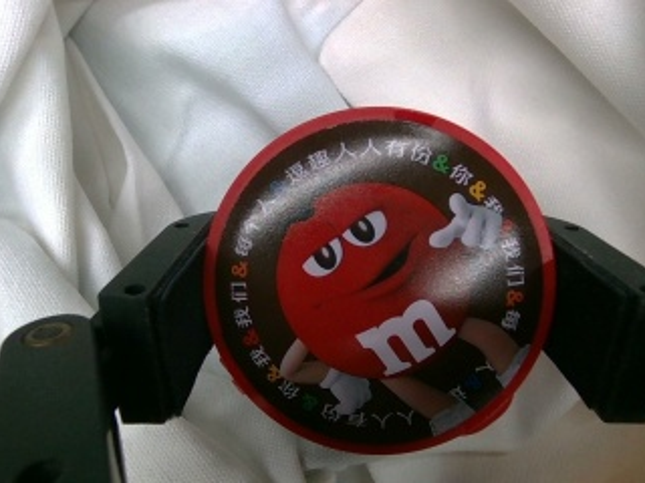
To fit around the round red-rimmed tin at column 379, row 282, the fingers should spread 5.6 cm.
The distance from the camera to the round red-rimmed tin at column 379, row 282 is 6.7 cm.
